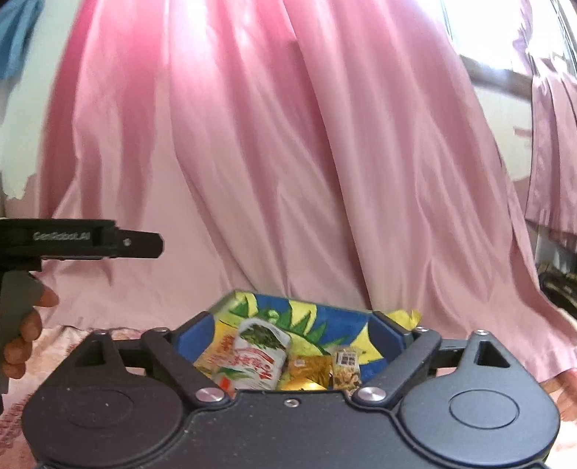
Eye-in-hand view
**Question:** Along the viewing direction, how far away is the spot at (315, 15)?
**Answer:** 14.6 in

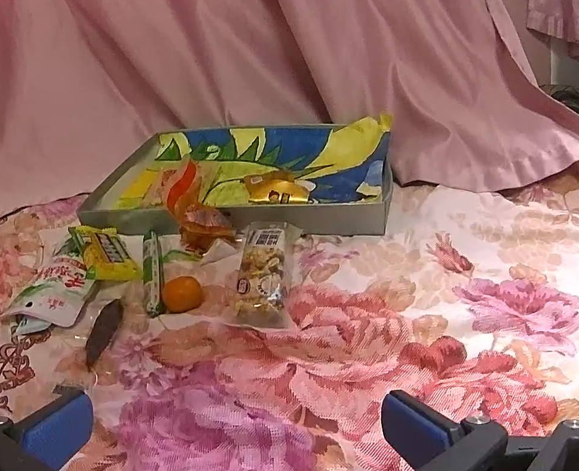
**Question:** Along the viewing direction, how far away is the spot at (239, 89)?
**Answer:** 26.0 in

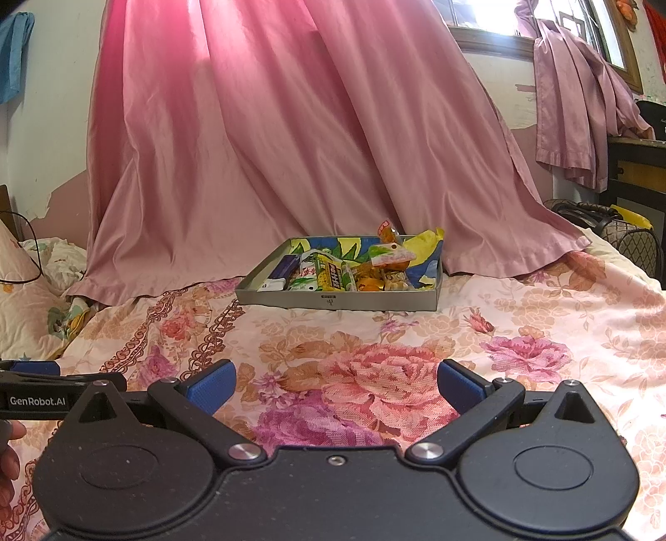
**Question:** Along the viewing direction, how far away is the spot at (317, 150)?
**Answer:** 26.3 in

